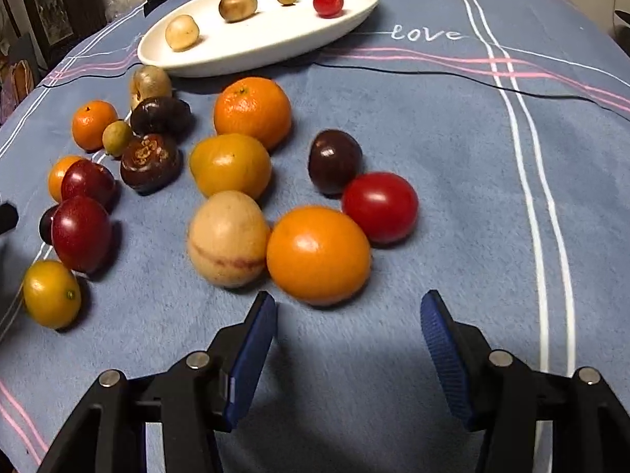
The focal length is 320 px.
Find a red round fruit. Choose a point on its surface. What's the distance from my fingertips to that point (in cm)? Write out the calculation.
Where the fingertips would meet: at (352, 304), depth ≈ 12.9 cm
Red round fruit: at (378, 200), depth ≈ 12.6 cm
Forward = object depth - fingertip depth = 12.6 - 12.9 = -0.3 cm
Right of the fingertips ≈ 1.0 cm
Down from the fingertips ≈ -4.3 cm
Total distance = sqrt(forward^2 + right^2 + down^2) = sqrt((-0.3)^2 + 1.0^2 + (-4.3)^2) = 4.4 cm
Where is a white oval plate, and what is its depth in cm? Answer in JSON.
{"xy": [286, 23], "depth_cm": 27.8}
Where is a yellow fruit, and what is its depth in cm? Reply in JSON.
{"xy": [226, 160], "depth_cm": 13.5}
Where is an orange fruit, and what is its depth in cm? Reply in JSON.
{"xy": [255, 107], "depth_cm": 15.7}
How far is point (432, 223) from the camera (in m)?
0.15
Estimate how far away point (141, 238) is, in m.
0.15
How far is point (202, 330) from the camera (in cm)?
12.1
